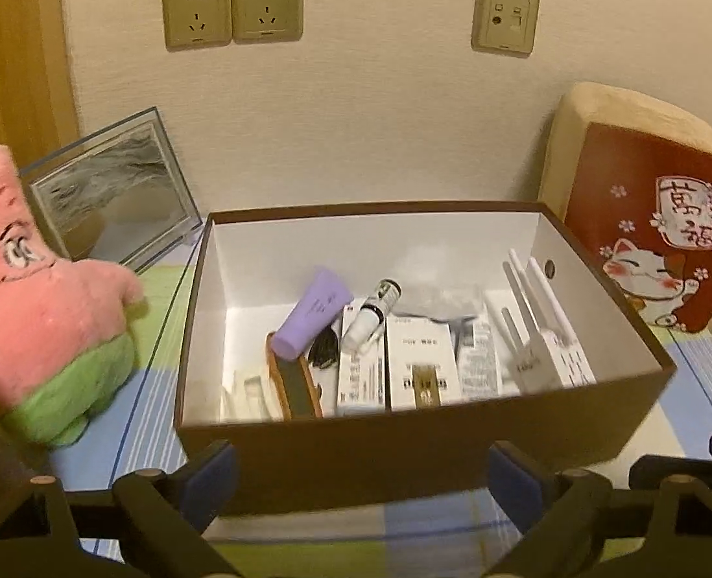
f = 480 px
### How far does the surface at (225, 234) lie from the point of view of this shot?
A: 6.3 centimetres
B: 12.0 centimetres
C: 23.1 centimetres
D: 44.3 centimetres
D

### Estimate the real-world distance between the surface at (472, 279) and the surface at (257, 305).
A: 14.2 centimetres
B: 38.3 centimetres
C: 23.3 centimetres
C

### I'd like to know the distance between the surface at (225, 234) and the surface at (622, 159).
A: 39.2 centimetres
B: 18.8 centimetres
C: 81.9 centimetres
A

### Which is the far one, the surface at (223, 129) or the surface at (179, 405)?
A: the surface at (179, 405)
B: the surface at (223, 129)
B

